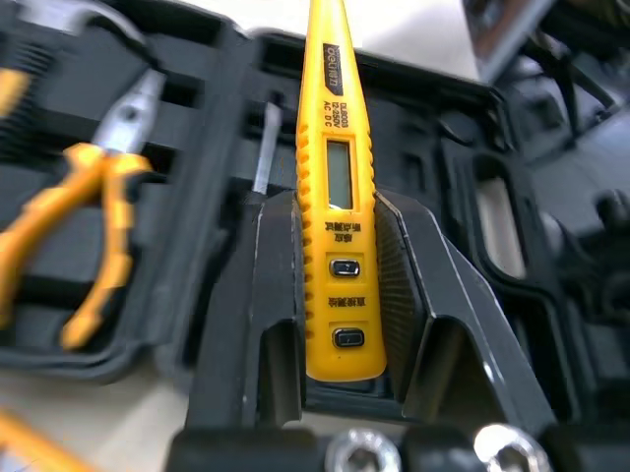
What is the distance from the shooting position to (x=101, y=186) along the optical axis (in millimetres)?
179

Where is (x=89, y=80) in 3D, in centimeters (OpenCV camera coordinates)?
(-11.6, -8.0, 19.6)

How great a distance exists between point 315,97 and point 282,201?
30 millimetres

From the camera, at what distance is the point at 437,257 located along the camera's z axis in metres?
0.066

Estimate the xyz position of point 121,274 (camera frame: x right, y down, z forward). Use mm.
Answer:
(-78, 16, 155)

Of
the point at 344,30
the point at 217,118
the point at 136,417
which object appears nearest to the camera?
the point at 344,30

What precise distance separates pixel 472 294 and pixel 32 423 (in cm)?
16.9

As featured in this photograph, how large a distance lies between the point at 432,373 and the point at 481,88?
0.816ft

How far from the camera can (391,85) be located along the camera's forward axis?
0.260 metres

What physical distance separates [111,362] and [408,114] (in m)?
0.226

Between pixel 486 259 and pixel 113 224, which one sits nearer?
pixel 113 224

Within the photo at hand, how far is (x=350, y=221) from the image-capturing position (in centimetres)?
8.5

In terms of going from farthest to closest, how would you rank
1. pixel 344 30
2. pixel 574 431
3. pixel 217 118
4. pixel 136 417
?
pixel 217 118 > pixel 136 417 > pixel 344 30 > pixel 574 431

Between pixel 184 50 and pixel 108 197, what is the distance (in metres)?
0.107

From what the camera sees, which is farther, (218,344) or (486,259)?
(486,259)

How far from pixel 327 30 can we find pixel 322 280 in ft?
0.226

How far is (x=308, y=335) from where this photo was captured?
7.9 centimetres

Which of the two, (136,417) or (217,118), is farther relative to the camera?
(217,118)

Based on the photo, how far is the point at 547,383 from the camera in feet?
0.619

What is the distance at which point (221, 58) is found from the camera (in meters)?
0.219

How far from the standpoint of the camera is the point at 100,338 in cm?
14.8

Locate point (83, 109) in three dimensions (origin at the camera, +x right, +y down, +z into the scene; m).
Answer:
(-0.113, -0.061, 0.186)

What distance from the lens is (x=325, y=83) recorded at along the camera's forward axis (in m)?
0.098
